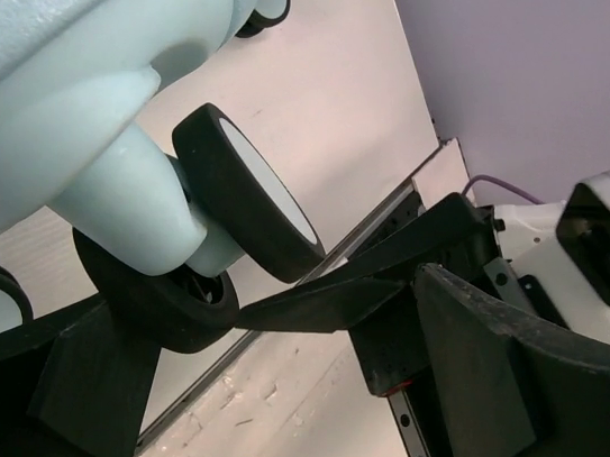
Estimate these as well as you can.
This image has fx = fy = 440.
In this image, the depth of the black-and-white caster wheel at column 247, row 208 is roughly 0.110 metres.
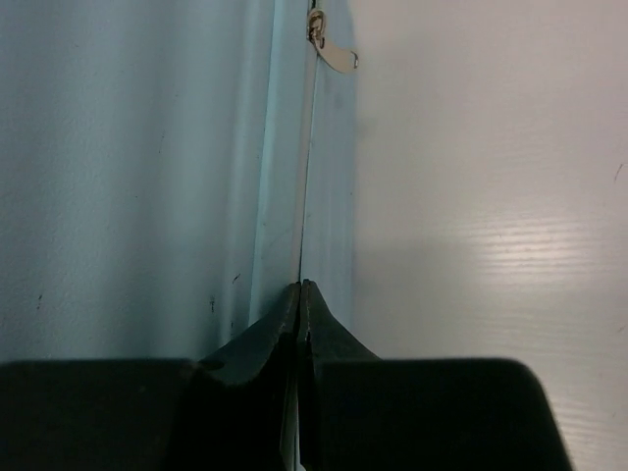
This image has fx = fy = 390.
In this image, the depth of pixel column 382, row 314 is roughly 0.267 metres.
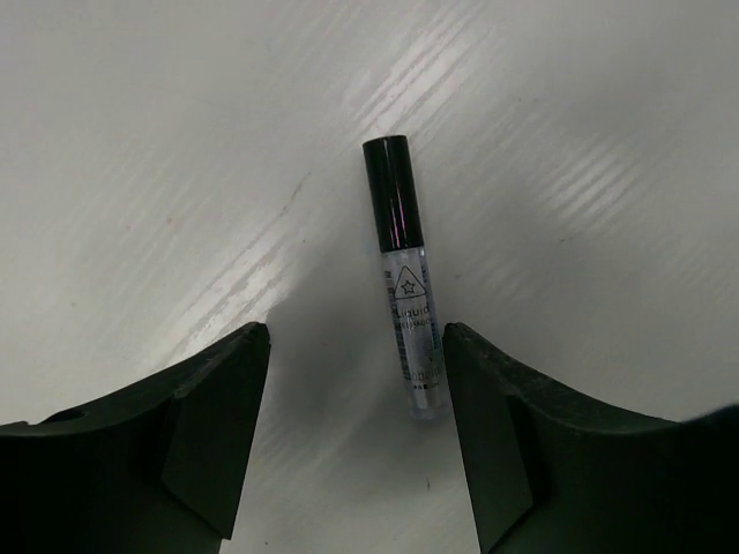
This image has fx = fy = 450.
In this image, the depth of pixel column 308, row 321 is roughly 0.151 metres.
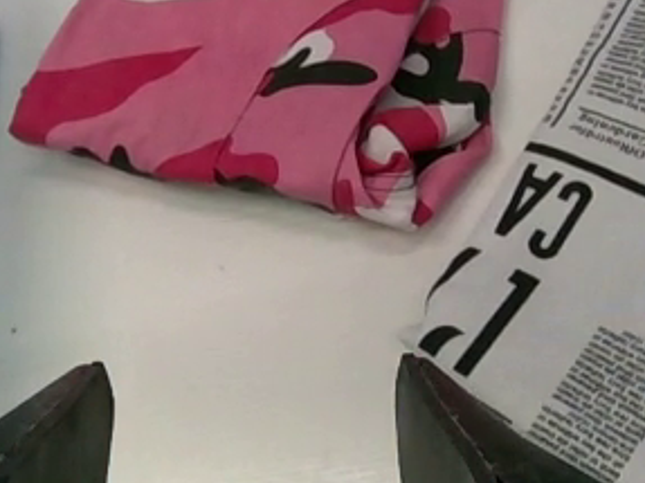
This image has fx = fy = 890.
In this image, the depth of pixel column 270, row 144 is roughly 0.437 metres.
